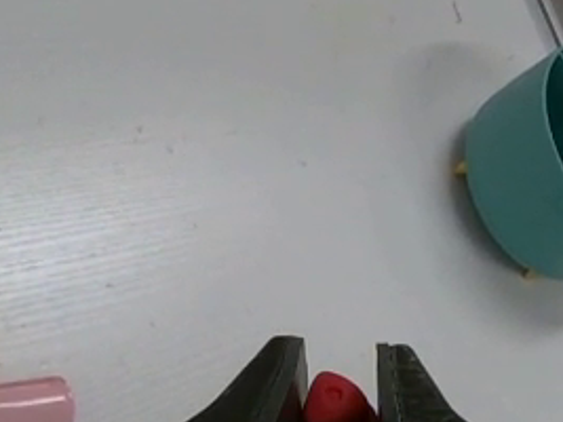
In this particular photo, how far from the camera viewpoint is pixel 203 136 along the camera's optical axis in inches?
18.62

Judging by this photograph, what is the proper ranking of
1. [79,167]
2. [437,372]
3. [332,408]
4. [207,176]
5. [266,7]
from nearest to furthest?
1. [332,408]
2. [79,167]
3. [207,176]
4. [437,372]
5. [266,7]

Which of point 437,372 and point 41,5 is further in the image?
point 437,372

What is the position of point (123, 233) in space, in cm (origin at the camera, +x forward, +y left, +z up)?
(42.7, 7.8, -1.2)

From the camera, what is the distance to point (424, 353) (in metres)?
0.496

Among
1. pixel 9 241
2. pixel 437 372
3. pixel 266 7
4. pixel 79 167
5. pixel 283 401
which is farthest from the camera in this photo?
pixel 266 7

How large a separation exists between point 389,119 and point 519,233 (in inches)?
4.53

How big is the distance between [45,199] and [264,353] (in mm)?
300

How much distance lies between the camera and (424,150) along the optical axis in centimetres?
55.9

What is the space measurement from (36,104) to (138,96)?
2.17 inches

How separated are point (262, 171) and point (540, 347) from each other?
231 millimetres

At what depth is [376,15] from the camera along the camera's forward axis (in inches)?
22.90

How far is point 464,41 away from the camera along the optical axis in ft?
2.045

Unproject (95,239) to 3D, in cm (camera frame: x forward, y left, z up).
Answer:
(41.9, 9.0, -1.5)

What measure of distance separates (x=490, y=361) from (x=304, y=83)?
0.214 metres

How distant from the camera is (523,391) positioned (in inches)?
20.74

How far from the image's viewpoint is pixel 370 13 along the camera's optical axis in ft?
1.898

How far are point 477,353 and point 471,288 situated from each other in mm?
45

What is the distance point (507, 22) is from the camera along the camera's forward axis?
2.162ft

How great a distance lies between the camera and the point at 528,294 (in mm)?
561

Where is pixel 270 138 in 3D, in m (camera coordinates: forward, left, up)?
(0.496, 0.005, 0.042)

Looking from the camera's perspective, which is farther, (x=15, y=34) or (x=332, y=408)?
(x=15, y=34)

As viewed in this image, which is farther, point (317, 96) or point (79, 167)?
point (317, 96)
